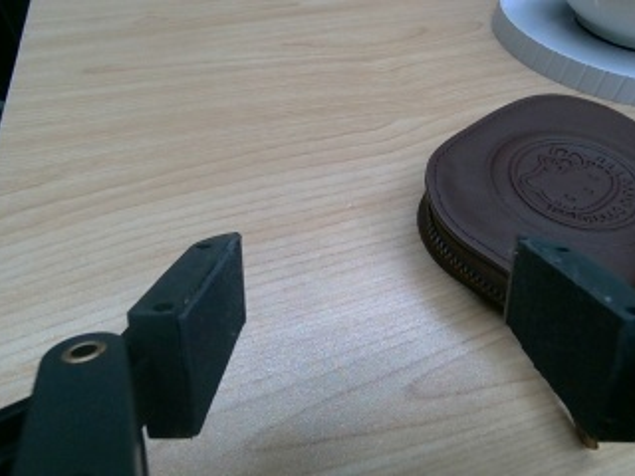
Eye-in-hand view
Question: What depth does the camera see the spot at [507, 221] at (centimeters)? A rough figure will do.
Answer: 14 cm

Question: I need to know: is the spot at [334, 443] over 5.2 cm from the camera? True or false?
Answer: true

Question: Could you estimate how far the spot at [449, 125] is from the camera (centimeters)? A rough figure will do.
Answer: 22 cm

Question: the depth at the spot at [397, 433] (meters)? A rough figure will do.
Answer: 0.13 m

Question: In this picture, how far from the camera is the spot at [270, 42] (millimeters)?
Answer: 273 mm

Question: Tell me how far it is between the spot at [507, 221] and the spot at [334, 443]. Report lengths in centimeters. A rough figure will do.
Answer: 9 cm

